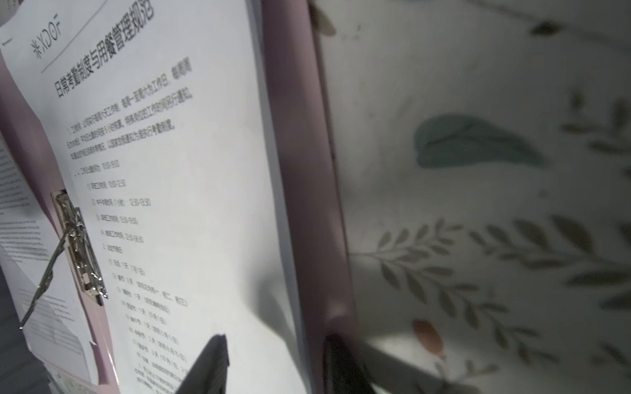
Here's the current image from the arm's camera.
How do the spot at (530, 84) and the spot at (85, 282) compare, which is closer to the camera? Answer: the spot at (530, 84)
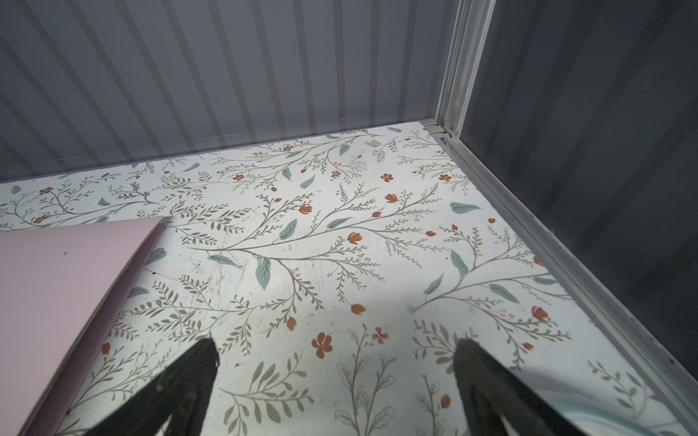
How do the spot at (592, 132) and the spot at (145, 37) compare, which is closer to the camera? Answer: the spot at (592, 132)
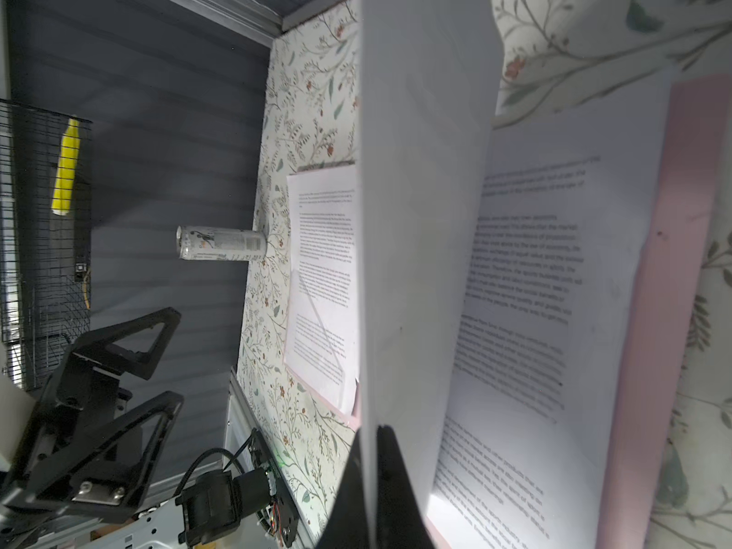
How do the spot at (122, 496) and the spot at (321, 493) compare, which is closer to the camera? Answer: the spot at (122, 496)
